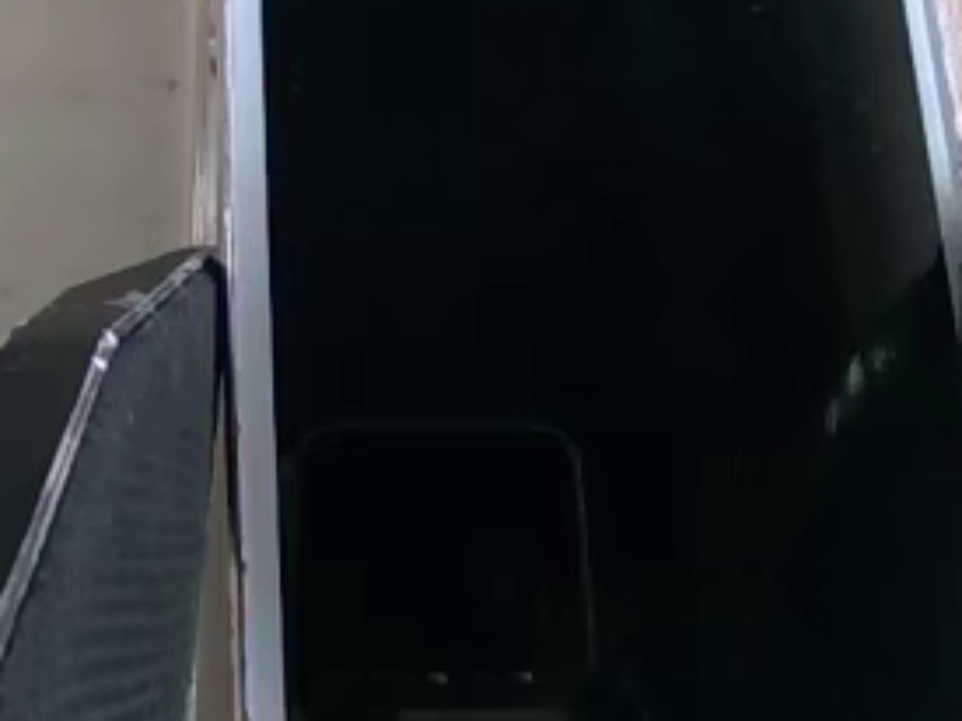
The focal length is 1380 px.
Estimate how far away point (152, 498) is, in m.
0.081
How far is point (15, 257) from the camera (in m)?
0.110
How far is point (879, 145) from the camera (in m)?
0.108
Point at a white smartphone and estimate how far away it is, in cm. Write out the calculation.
Pixel: (641, 701)
Opposite edges: (231, 310), (955, 286)
Size in the image = √((955 − 231)² + (310 − 286)²) = 724 px
Physical size ≈ 5.4 cm
Depth = focal length × physical size / size in the image = 1380 × 5.4 / 724 = 10.3 cm
